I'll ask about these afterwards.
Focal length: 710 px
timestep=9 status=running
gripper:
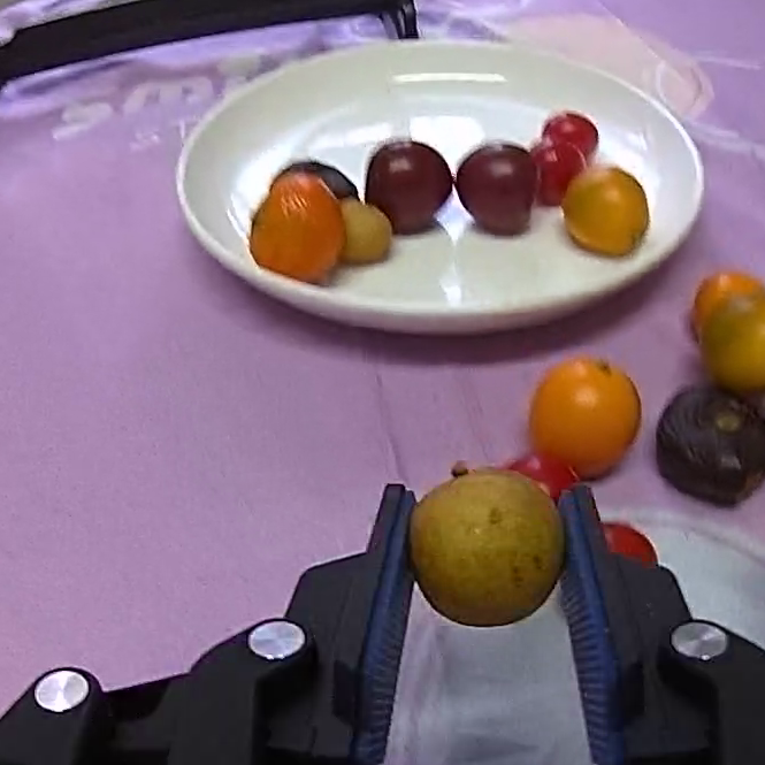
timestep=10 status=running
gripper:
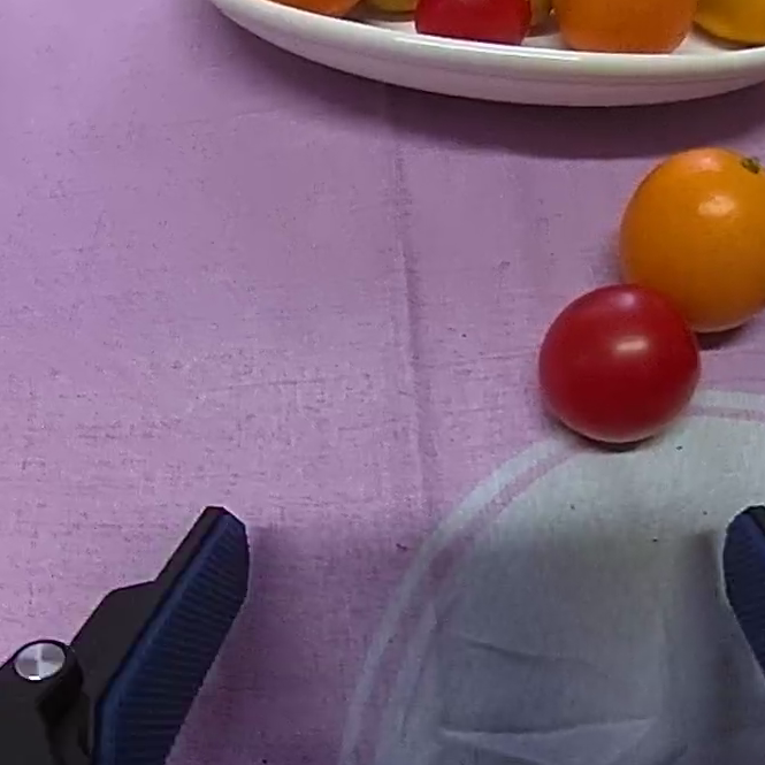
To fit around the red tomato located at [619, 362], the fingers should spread 2.9 centimetres.
